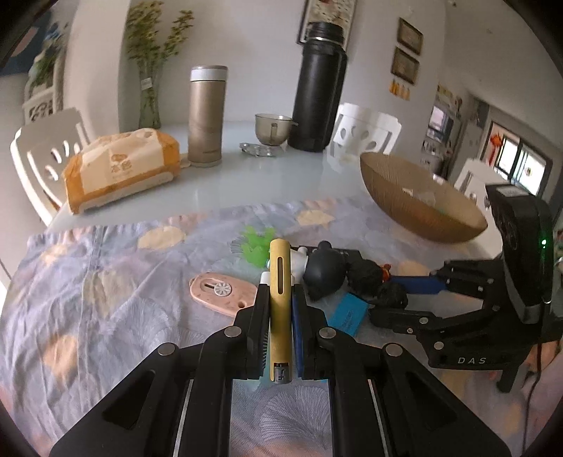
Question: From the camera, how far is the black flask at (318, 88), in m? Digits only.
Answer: 0.453

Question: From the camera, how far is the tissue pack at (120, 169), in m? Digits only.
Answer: 0.240

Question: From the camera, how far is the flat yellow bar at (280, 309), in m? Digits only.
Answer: 0.105

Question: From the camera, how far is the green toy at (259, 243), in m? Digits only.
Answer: 0.209

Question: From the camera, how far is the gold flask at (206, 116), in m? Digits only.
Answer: 0.333

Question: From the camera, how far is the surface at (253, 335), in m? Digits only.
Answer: 0.076

